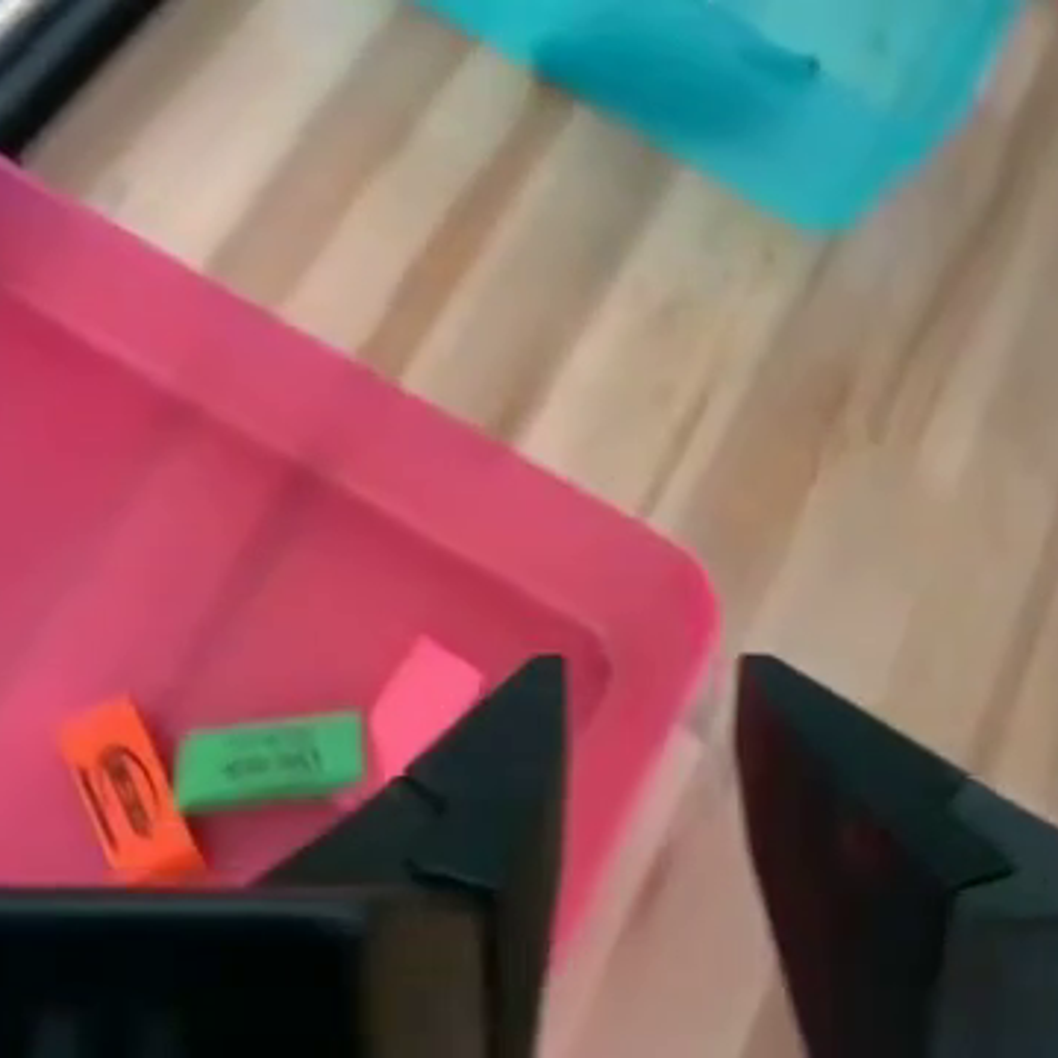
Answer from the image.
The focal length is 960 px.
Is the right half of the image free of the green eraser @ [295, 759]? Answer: Yes.
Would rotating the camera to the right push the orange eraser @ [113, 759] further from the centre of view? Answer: Yes.
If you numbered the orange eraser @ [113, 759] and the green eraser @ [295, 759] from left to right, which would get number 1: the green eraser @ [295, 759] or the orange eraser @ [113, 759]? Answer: The orange eraser.
